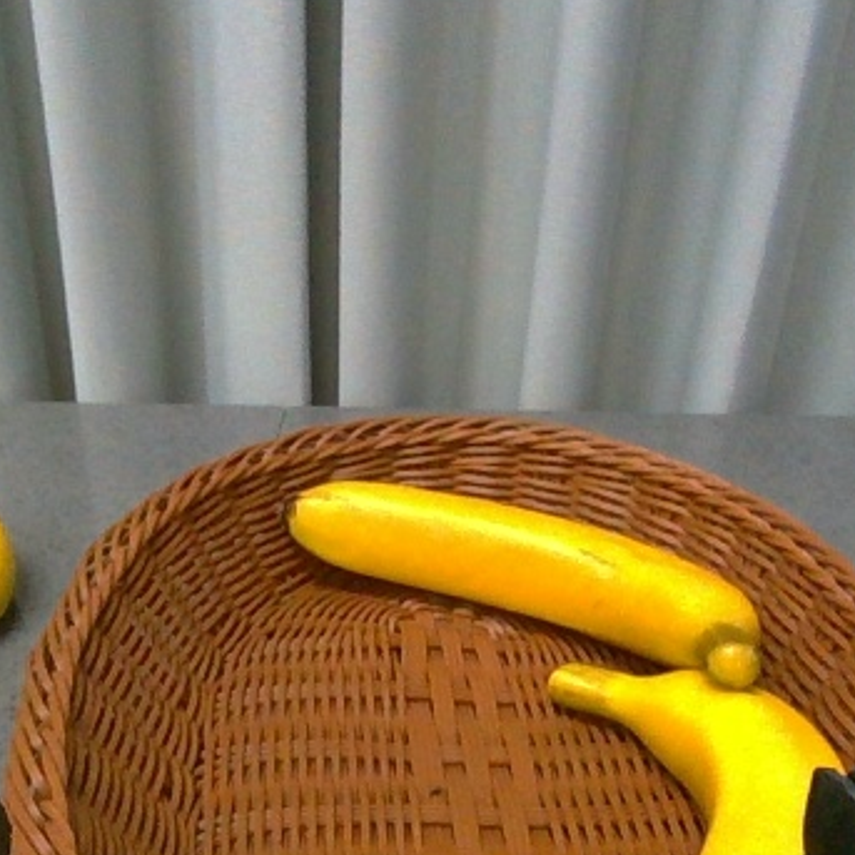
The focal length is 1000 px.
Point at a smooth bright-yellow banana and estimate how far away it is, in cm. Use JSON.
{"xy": [579, 577], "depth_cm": 36.4}
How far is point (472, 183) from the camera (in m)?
0.606
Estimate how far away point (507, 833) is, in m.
0.300
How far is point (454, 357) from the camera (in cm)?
66.9
